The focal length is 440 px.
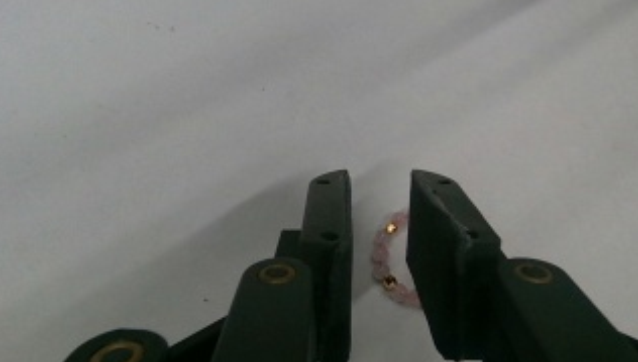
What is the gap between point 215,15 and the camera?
127 mm

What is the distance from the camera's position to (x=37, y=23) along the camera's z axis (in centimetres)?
11.6

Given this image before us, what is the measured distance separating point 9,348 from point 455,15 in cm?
15.2

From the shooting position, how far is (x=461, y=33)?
144mm

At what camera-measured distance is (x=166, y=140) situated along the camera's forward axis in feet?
0.372

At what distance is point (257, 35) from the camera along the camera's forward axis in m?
0.128

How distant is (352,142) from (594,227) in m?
0.084

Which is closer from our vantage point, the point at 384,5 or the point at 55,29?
the point at 55,29

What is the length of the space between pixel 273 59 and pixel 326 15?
0.076 ft

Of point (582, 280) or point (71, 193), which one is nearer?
point (71, 193)

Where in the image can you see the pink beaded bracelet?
(386,259)

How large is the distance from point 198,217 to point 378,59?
0.071 m

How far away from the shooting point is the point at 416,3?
14.4cm

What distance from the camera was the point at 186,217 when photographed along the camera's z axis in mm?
109

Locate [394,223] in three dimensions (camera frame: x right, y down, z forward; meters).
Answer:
(0.021, 0.012, 0.120)

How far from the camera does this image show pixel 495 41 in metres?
0.147

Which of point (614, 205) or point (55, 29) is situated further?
point (614, 205)

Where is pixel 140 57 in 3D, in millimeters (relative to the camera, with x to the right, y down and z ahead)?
(-46, -32, 119)
